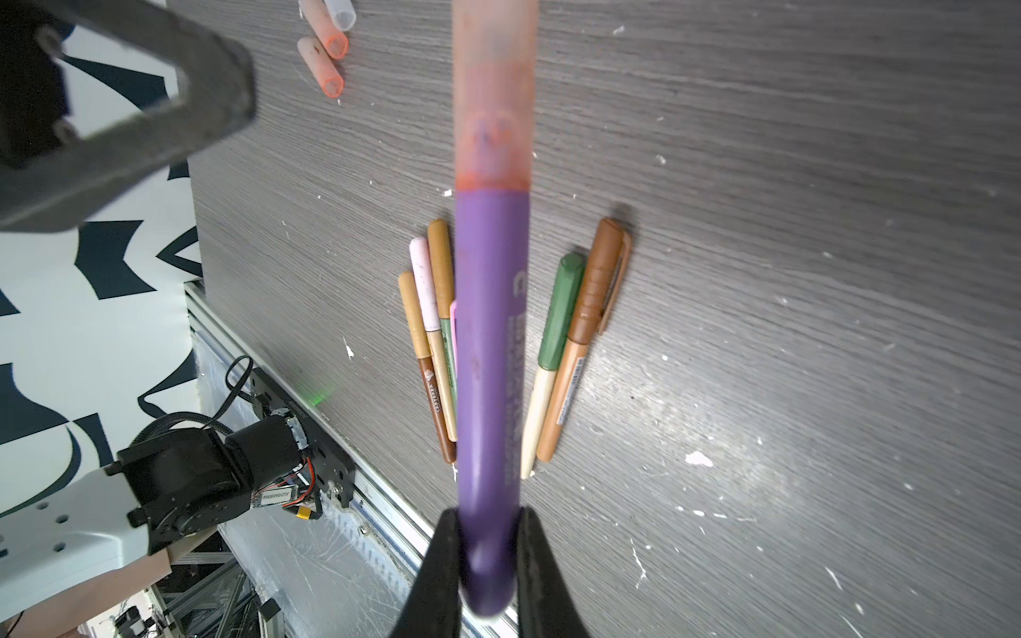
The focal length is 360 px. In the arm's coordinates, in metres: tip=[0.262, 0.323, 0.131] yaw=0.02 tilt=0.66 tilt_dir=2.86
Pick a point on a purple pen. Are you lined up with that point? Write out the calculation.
Purple pen: at (494, 25)
Spot straight below the gripper: (630, 373)
Offset right in the image ≈ 0.005 m (measured in the arm's xy plane; from this camera angle, the point appears left of the landing spot)
Offset up in the image ≈ 0.102 m
Image right, in the arm's axes = (cos(yaw), sin(yaw)) = (cos(0.02), sin(0.02)) = (1.000, 0.020)
Image up, in the arm's axes = (-sin(yaw), cos(yaw)) = (-0.020, 1.000)
Move = offset right × image right + offset up × image up = 0.005 × (1.000, 0.020) + 0.102 × (-0.020, 1.000) = (0.003, 0.102) m
New position = tip + move = (0.262, 0.323) + (0.003, 0.102) = (0.265, 0.425) m
Length of the move = √(0.003² + 0.102²) = 0.102 m
Lined up (within 0.02 m)? 0.102 ≥ 0.02, so no
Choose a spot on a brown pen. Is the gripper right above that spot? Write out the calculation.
Brown pen: at (611, 244)
Spot straight below the gripper: (630, 373)
Offset right in the image ≈ -0.011 m
Offset up in the image ≈ 0.062 m
Image right, in the arm's axes = (cos(yaw), sin(yaw)) = (cos(0.02), sin(0.02)) = (1.000, 0.020)
Image up, in the arm's axes = (-sin(yaw), cos(yaw)) = (-0.020, 1.000)
Move = offset right × image right + offset up × image up = -0.011 × (1.000, 0.020) + 0.062 × (-0.020, 1.000) = (-0.012, 0.062) m
New position = tip + move = (0.262, 0.323) + (-0.012, 0.062) = (0.250, 0.385) m
Length of the move = √((-0.012)² + 0.062²) = 0.063 m
Lined up (within 0.02 m)? 0.063 ≥ 0.02, so no
